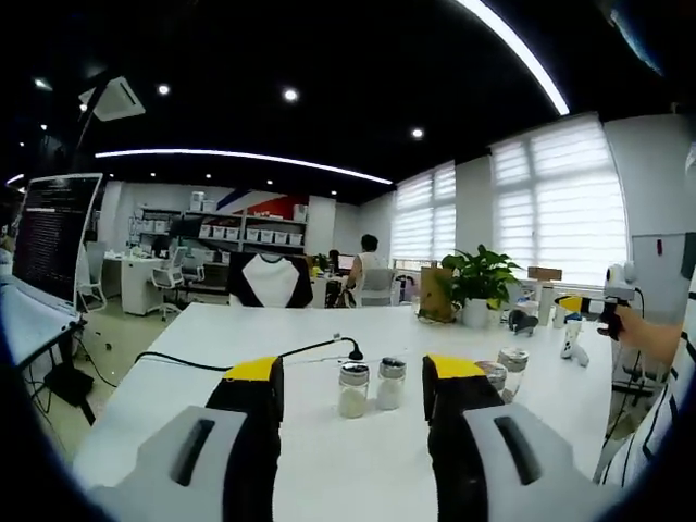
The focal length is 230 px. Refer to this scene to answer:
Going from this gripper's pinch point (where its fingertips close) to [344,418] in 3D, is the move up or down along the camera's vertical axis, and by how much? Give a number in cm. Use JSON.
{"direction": "down", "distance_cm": 20.3}

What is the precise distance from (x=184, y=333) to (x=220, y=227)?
4.638m

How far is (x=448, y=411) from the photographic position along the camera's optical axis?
0.058 metres

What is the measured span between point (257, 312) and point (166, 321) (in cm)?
238.8

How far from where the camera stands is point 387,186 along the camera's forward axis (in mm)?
4719

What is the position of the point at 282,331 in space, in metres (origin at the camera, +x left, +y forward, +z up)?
(0.242, 0.703, -0.241)

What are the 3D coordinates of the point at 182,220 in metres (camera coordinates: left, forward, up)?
(2.664, 2.743, 0.585)

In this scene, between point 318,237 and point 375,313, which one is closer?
point 375,313

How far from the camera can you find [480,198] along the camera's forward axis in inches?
102.71

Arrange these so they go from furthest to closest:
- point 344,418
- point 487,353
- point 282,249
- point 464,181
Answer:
point 282,249, point 464,181, point 487,353, point 344,418

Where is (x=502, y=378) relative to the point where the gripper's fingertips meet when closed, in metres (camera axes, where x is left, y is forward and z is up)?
(-0.186, 0.087, -0.100)

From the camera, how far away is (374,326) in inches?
34.40

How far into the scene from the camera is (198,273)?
3238 mm

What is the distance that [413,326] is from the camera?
35.16 inches

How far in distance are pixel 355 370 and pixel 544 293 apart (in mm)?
1078

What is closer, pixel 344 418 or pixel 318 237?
pixel 344 418

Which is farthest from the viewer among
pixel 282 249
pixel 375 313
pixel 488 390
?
pixel 282 249

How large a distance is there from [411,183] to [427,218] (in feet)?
2.938

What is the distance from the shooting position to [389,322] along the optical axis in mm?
950

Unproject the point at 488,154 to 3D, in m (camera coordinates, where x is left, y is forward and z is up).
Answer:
(-1.767, 2.423, 1.366)

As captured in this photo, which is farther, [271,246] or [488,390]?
[271,246]

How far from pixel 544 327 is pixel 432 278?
655mm

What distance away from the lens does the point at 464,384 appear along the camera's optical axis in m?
0.071

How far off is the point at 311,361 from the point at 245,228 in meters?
4.740

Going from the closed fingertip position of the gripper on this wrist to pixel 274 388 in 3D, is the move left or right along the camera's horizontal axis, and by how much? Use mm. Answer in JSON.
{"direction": "left", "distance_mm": 33}

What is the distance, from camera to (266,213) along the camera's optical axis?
4941 millimetres

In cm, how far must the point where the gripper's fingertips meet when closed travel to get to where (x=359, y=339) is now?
61.5
